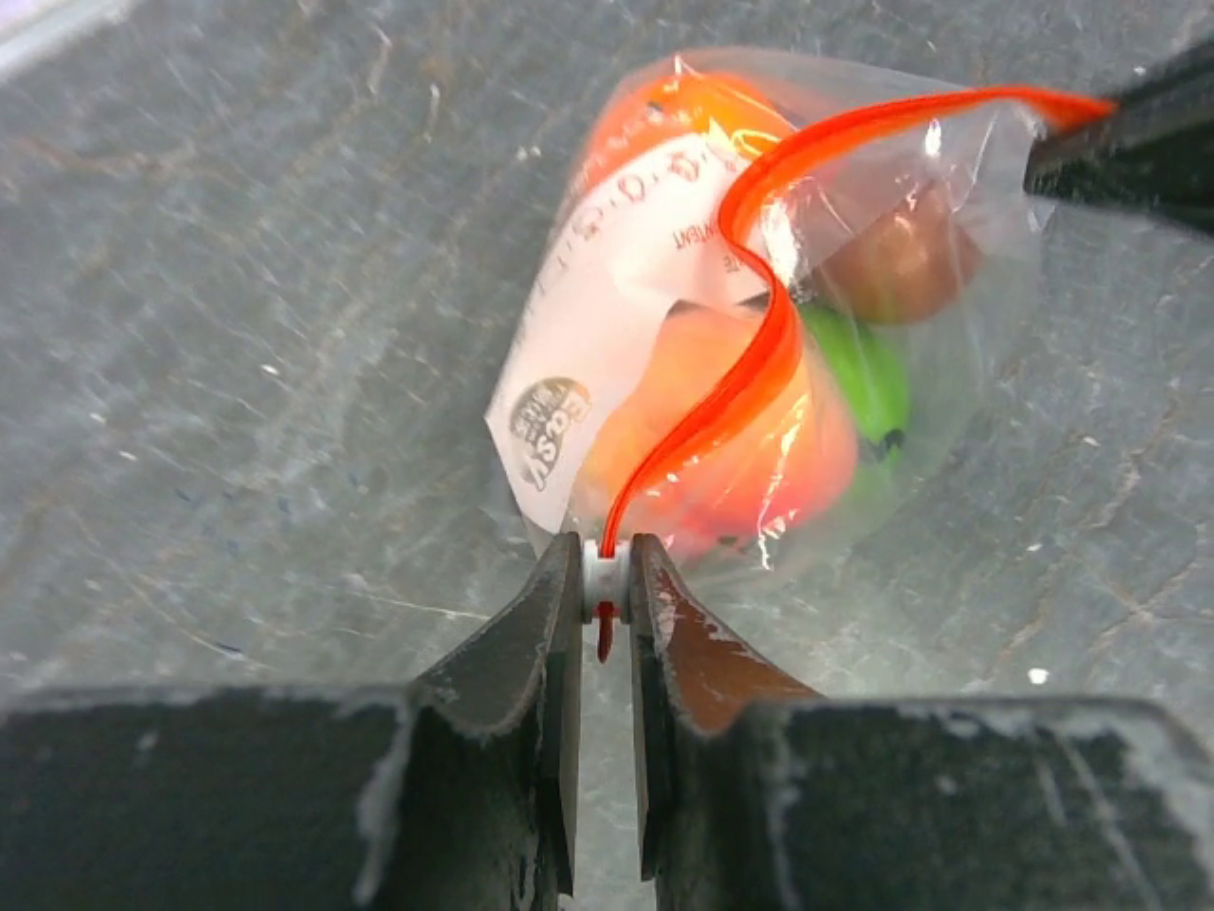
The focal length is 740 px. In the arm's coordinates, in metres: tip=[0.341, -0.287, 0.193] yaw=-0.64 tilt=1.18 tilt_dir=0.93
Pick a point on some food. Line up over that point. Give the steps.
Food: pixel (790, 464)
Going straight down, the gripper lands at: (606, 550)
Offset right in the image ≈ 0.043 m
Offset up in the image ≈ 0.024 m
Image right, in the arm's axes = (cos(yaw), sin(yaw)) = (cos(-0.64), sin(-0.64)) = (0.802, -0.597)
Image up, in the arm's axes = (-sin(yaw), cos(yaw)) = (0.597, 0.802)
Move = offset right * image right + offset up * image up = 0.043 * (0.802, -0.597) + 0.024 * (0.597, 0.802) = (0.049, -0.006) m
Goal = tip + move = (0.341, -0.287) + (0.049, -0.006) = (0.390, -0.293) m
Length of the move = sqrt(0.049^2 + (-0.006)^2) = 0.049 m
Lined up already (within 0.02 m)? 0.049 >= 0.02, so no
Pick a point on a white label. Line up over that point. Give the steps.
White label: pixel (638, 247)
Going straight down, the gripper lands at: (606, 550)
Offset right in the image ≈ 0.007 m
Offset up in the image ≈ 0.078 m
Image right, in the arm's axes = (cos(yaw), sin(yaw)) = (cos(-0.64), sin(-0.64)) = (0.802, -0.597)
Image up, in the arm's axes = (-sin(yaw), cos(yaw)) = (0.597, 0.802)
Move = offset right * image right + offset up * image up = 0.007 * (0.802, -0.597) + 0.078 * (0.597, 0.802) = (0.052, 0.058) m
Goal = tip + move = (0.341, -0.287) + (0.052, 0.058) = (0.393, -0.229) m
Length of the move = sqrt(0.052^2 + 0.058^2) = 0.078 m
Lined up already (within 0.02 m)? 0.078 >= 0.02, so no
